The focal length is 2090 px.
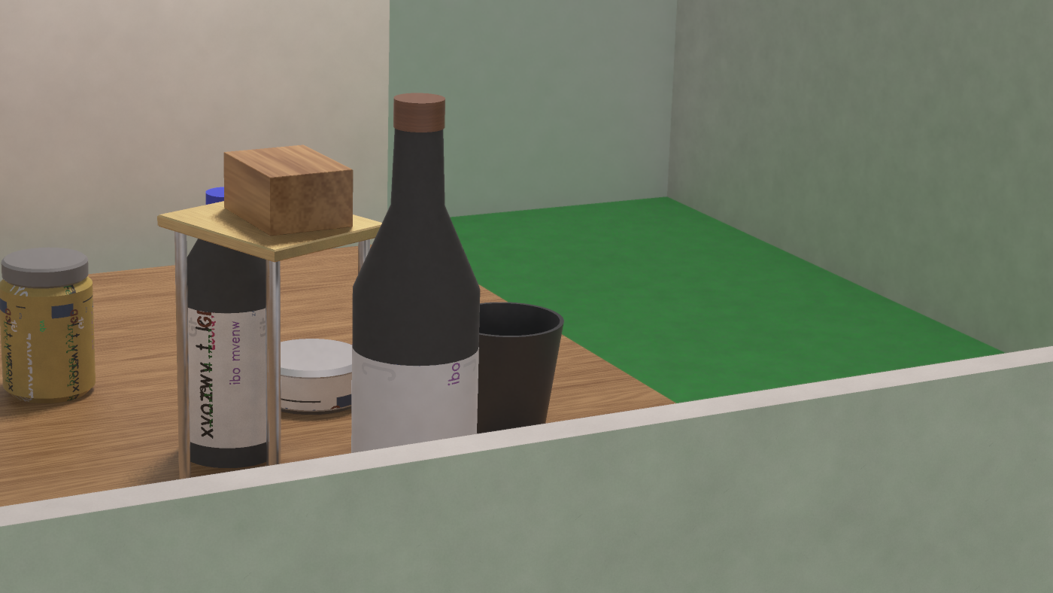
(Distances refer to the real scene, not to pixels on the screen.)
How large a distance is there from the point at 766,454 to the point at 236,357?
538 mm

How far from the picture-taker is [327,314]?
5.949 feet

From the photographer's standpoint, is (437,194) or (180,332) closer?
(437,194)

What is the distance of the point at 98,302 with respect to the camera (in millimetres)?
1826

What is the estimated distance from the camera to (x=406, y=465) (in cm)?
91.4

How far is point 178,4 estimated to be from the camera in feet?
6.410

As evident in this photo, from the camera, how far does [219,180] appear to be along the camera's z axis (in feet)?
6.629

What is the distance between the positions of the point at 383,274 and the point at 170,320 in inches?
23.86

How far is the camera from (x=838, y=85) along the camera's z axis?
5065mm

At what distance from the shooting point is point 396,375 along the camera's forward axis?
1.225 m

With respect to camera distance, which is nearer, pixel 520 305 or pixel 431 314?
pixel 431 314

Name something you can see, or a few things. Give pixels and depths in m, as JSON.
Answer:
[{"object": "can", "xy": [315, 376], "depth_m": 1.559}, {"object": "cup", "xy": [516, 364], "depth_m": 1.476}]

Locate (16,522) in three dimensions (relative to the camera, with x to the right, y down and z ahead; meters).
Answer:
(-0.204, 0.090, 0.838)

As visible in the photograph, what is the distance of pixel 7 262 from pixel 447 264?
481 mm

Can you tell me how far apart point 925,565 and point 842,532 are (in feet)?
0.201

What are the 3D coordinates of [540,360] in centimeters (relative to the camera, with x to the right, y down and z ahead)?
(1.0, 4.6, 148.4)

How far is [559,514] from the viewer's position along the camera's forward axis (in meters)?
0.959

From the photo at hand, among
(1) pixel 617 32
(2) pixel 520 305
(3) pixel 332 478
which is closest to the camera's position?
(3) pixel 332 478
